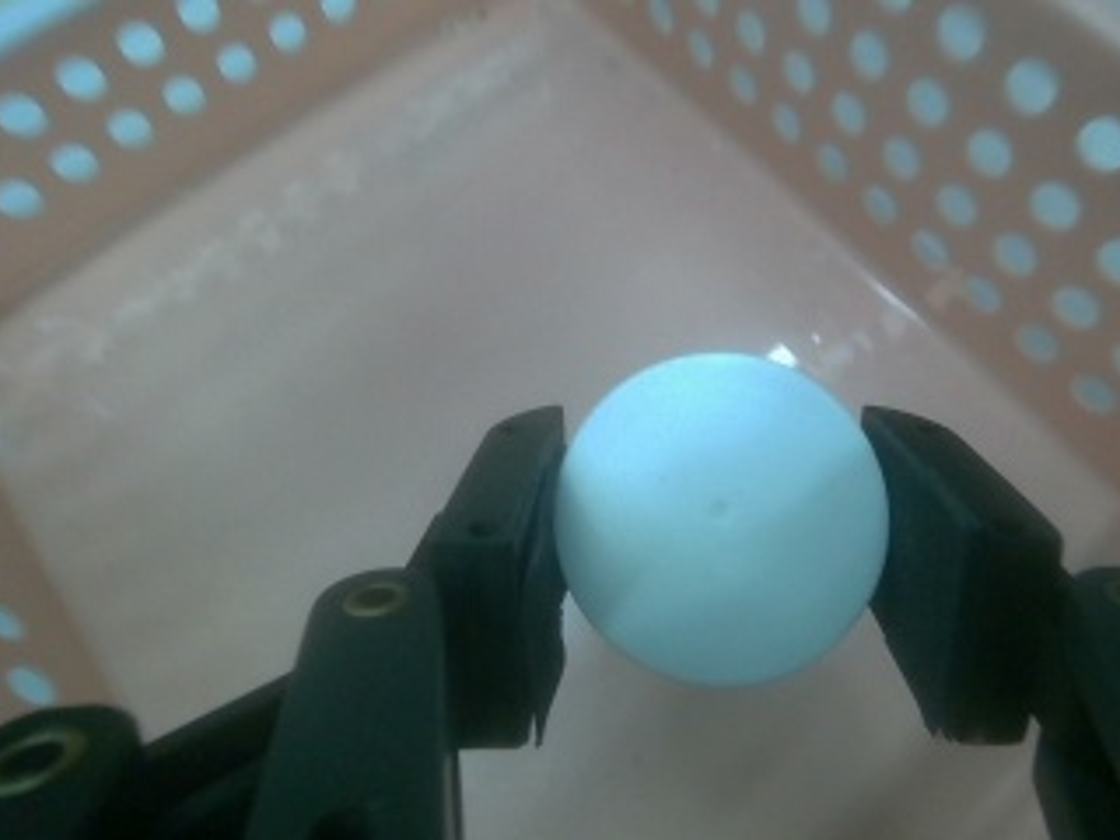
width of the white ball at x=719, y=516 in scene: 3.4 centimeters
the white ball at x=719, y=516 depth: 7.7 centimeters
